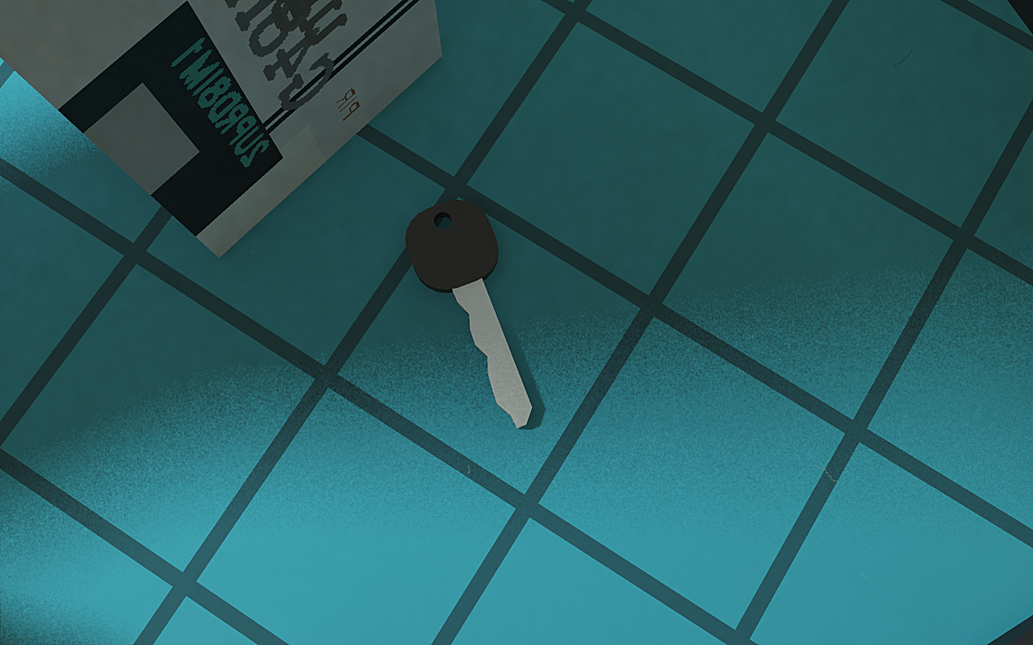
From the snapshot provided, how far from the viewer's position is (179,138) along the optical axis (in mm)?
165

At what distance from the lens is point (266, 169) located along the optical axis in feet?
0.65

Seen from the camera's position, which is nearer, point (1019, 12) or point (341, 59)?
point (1019, 12)

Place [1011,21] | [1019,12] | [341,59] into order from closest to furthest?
[1019,12] < [341,59] < [1011,21]

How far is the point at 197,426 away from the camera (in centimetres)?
20.6

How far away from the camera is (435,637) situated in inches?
7.80

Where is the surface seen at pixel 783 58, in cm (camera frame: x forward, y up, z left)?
(22.6, 6.3, -6.3)

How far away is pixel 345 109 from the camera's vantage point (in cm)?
20.6

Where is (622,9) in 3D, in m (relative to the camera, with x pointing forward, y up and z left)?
(0.228, 0.075, -0.025)

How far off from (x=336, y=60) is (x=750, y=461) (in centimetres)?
12.0

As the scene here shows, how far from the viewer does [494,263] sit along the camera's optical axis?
0.21 metres

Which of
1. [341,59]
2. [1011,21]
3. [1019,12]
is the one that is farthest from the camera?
[1011,21]

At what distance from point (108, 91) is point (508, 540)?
0.12 m

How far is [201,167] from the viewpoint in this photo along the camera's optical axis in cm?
17.8

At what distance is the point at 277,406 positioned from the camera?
208 mm

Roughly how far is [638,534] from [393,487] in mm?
53

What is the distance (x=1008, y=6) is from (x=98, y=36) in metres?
0.20

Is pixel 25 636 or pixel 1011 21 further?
pixel 1011 21

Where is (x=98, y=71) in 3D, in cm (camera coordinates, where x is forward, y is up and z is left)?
(13.7, 3.6, 6.0)

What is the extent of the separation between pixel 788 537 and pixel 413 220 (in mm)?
107

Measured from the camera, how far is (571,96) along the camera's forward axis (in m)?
0.22

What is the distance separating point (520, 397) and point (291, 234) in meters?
0.06

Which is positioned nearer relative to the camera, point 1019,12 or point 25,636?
point 1019,12
